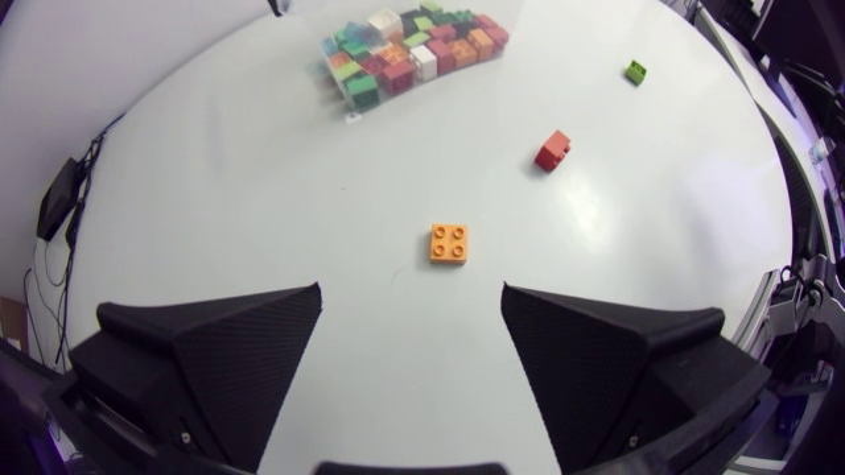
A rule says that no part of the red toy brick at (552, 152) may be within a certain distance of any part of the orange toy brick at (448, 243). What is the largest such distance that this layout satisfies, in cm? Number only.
11.0
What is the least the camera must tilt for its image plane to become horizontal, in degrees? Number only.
16
